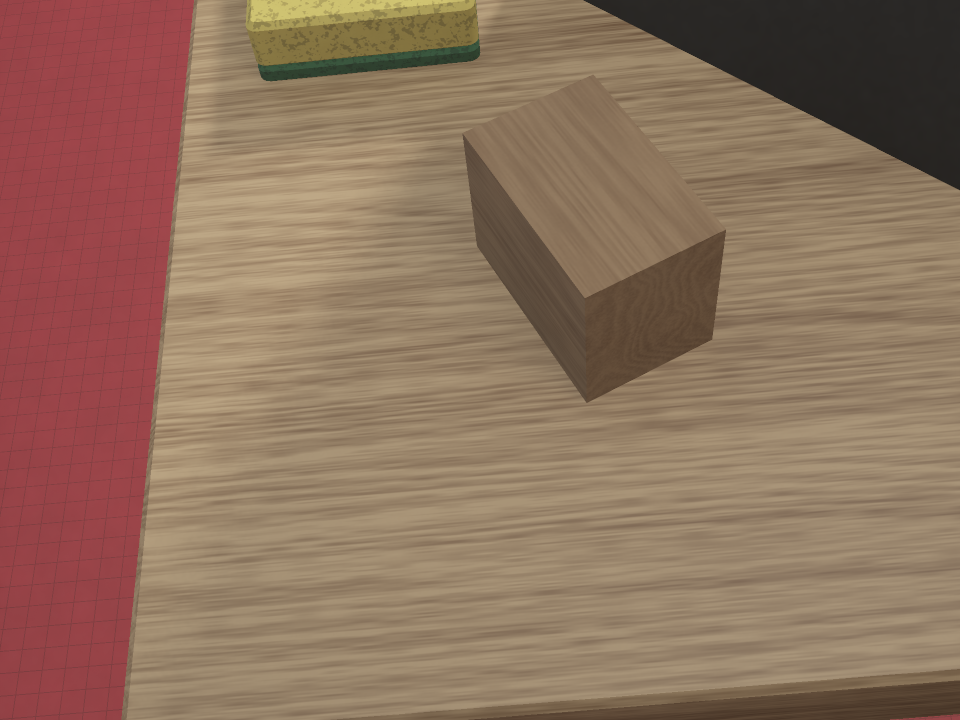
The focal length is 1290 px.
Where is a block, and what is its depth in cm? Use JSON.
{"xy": [594, 235], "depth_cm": 31.7}
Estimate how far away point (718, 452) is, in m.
0.335
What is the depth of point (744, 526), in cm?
32.3
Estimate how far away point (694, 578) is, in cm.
31.6
